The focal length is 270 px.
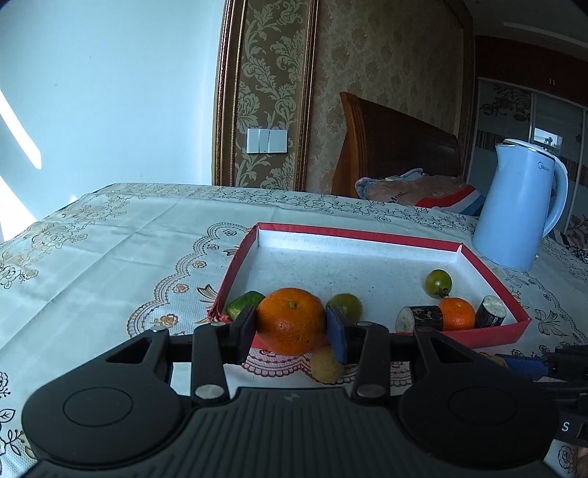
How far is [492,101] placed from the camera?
2482 millimetres

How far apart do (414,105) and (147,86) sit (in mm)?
1701

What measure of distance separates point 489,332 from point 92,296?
0.41m

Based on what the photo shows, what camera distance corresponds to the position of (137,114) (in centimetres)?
69.1

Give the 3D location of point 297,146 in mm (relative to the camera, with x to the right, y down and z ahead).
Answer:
(24, -397, 1062)

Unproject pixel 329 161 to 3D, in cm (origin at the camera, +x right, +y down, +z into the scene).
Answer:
(18.2, -39.6, 127.4)

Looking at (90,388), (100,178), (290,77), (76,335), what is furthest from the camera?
(290,77)

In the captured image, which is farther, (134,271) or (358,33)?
(358,33)

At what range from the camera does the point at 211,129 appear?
2.670 feet

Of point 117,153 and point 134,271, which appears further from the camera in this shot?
point 117,153

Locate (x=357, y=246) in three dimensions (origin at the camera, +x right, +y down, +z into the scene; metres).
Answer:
(0.091, 0.002, 0.373)

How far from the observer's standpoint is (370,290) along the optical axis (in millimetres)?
304

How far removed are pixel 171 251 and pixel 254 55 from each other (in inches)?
31.34

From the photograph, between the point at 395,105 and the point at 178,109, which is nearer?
the point at 178,109

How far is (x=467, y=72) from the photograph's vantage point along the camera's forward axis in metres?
2.05

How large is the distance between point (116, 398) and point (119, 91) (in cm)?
90.3

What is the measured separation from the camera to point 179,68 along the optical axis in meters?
0.70

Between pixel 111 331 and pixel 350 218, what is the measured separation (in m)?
0.43

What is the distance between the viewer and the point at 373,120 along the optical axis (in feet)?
4.12

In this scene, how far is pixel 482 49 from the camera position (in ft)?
7.44

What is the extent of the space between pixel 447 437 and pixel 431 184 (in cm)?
162.1

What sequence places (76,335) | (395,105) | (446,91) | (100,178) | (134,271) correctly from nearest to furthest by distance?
(76,335), (134,271), (100,178), (395,105), (446,91)

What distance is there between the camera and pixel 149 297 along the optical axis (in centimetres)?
25.6
